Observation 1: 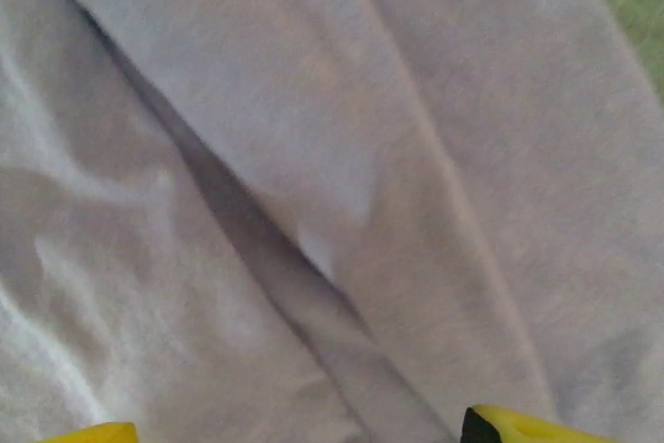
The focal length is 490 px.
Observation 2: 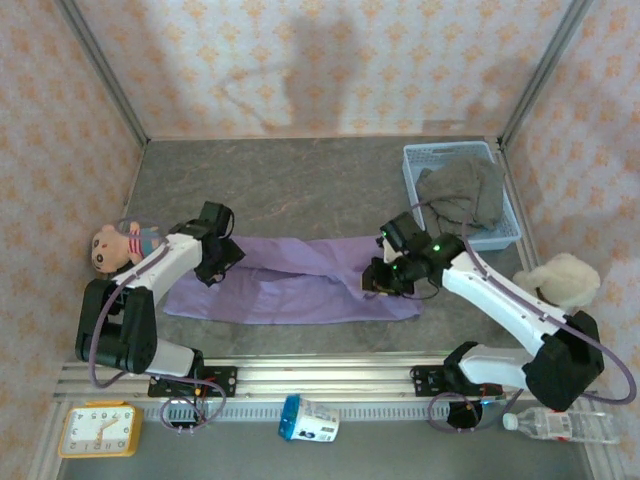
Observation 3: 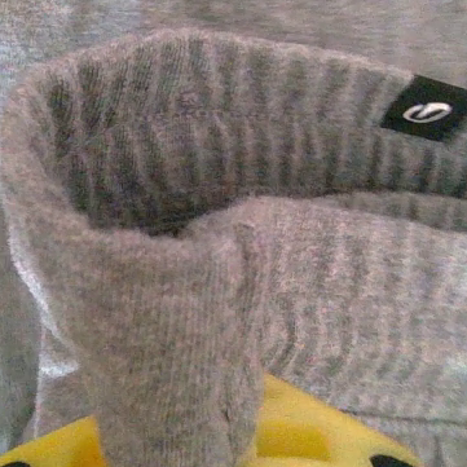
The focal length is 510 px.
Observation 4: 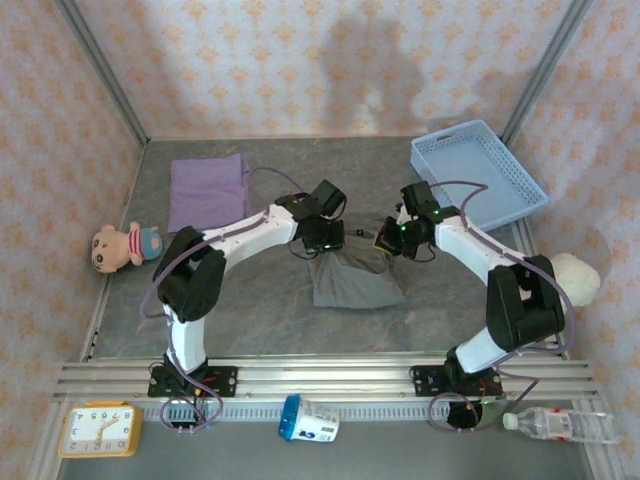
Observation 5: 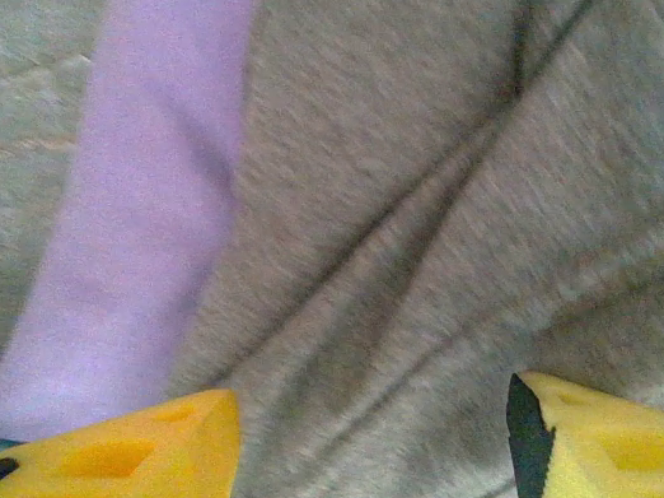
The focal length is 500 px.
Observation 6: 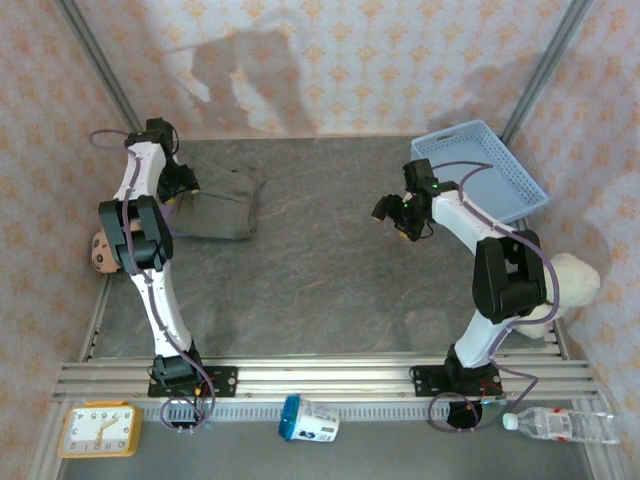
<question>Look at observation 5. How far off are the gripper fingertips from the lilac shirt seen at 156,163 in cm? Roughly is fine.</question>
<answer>9</answer>
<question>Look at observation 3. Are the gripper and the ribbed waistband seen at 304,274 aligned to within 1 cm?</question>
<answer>no</answer>
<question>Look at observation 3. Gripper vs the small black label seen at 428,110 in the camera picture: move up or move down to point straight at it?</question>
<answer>up</answer>
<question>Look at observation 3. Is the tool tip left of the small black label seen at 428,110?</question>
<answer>yes</answer>
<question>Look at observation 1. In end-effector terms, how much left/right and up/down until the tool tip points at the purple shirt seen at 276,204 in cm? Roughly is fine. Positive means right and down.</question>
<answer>(-1, -3)</answer>
